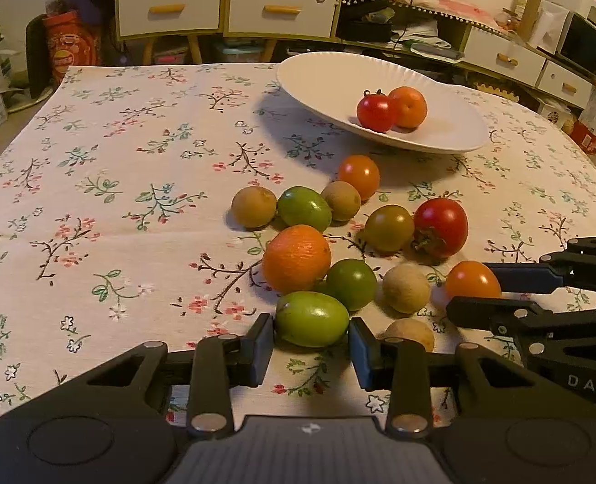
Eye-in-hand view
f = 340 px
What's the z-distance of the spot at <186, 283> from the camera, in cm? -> 17.8 cm
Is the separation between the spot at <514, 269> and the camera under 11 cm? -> no
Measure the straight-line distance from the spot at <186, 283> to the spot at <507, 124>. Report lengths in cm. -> 45.4 cm
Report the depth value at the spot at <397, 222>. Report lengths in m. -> 0.198 m
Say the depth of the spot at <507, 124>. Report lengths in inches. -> 15.4 in
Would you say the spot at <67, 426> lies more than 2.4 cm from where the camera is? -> yes
